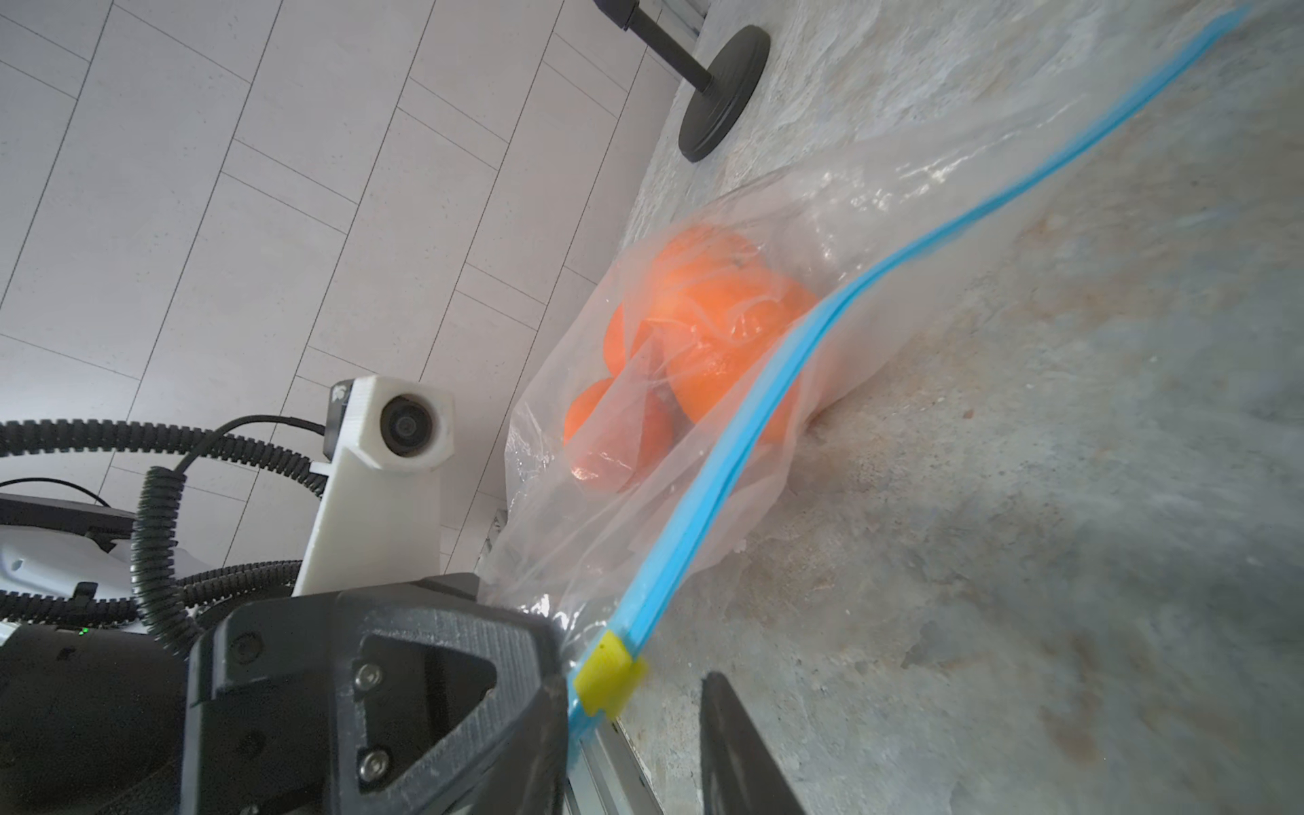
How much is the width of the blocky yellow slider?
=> approximately 1.1 centimeters
